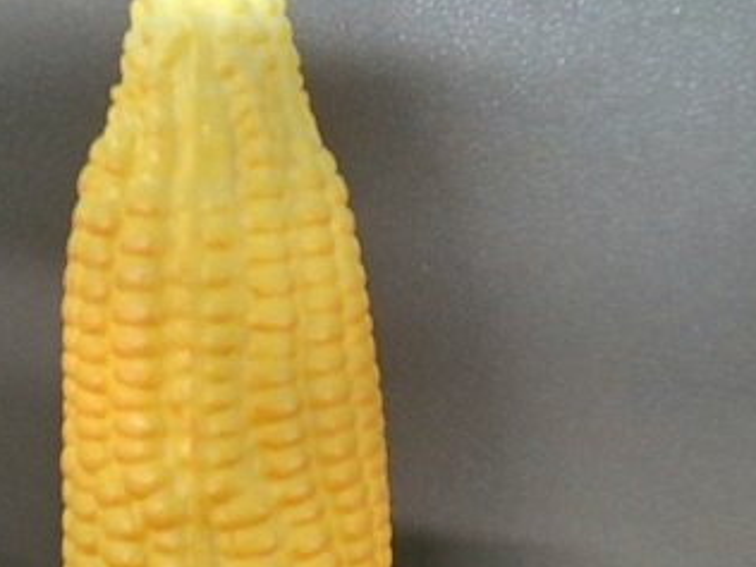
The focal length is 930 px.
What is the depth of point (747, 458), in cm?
14.7
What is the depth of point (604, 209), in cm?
13.9
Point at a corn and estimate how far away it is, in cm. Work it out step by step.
Location: (226, 450)
Opposite edges: (65, 380), (379, 380)
Apparent size = 379 - 65 = 314 px
Physical size ~ 4.1 cm
Depth = focal length * physical size / apparent size = 930 * 4.1 / 314 = 12.1 cm
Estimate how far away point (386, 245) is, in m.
0.142
